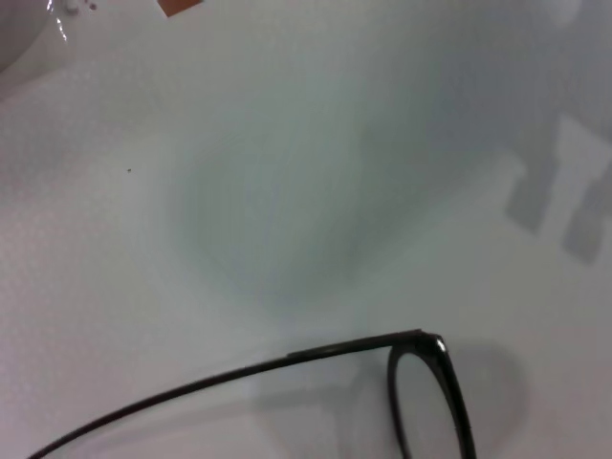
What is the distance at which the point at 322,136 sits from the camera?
230 mm

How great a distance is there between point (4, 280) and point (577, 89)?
0.239m

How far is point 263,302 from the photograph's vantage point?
0.221 m

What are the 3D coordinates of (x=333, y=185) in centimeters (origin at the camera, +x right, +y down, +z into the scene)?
(0.8, -1.8, 22.8)

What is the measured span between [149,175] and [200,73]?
4.5 centimetres

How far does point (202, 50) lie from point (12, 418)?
15.2 cm

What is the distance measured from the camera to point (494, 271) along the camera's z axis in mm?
233

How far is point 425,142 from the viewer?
0.773ft

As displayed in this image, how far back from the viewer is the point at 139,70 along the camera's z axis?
0.738ft

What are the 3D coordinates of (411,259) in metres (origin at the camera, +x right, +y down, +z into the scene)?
(0.039, 0.011, 0.229)

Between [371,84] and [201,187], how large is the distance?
0.080 metres

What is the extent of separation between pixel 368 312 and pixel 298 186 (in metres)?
0.056

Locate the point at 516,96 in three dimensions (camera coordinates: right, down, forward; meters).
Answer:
(0.085, -0.056, 0.243)

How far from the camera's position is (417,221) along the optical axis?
23.1cm

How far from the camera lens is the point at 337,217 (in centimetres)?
22.7

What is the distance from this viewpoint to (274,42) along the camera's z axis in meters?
0.232

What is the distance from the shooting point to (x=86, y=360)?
0.697 ft

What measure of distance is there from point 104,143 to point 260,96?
0.062 m
